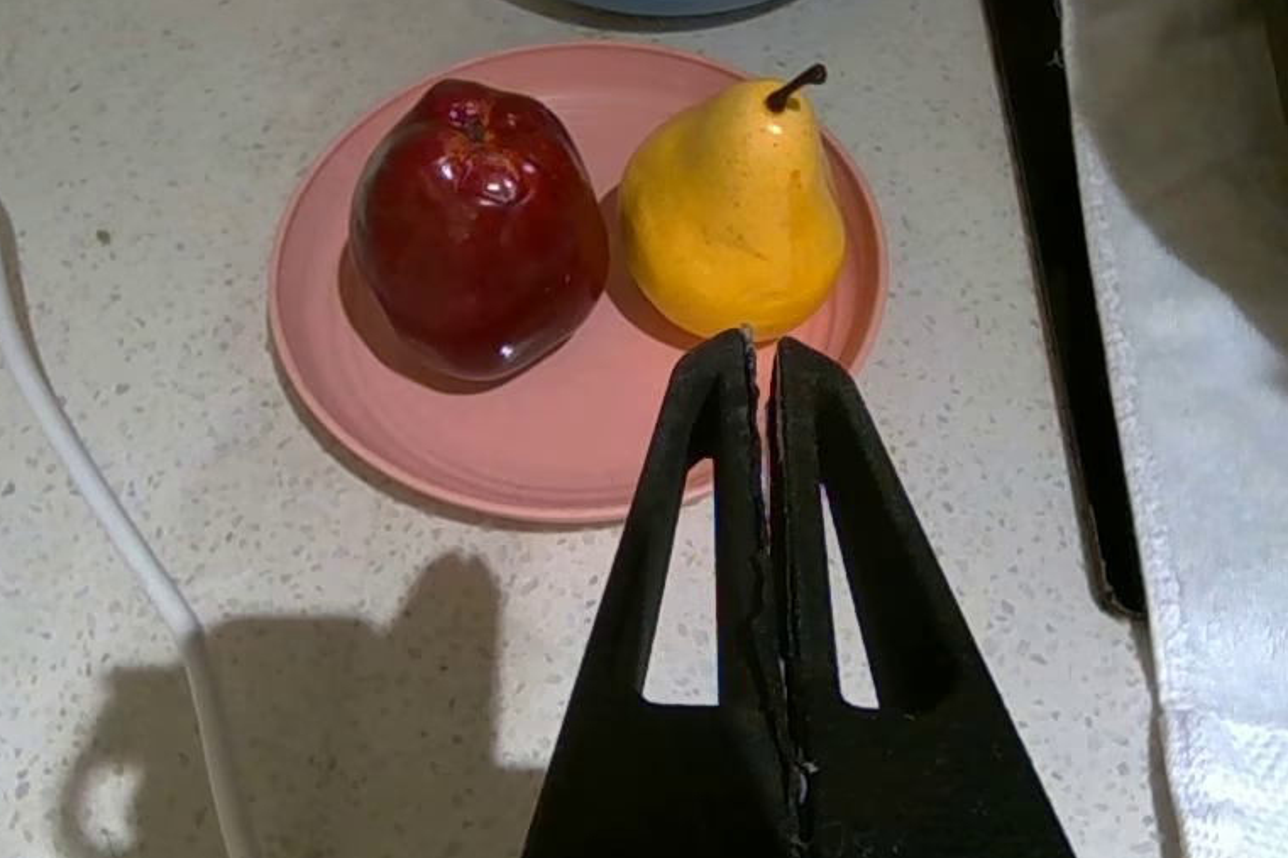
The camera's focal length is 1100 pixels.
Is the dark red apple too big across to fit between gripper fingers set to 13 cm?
no

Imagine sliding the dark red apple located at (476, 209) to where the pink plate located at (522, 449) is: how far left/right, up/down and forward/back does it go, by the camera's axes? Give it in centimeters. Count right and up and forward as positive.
(1, -6, 4)

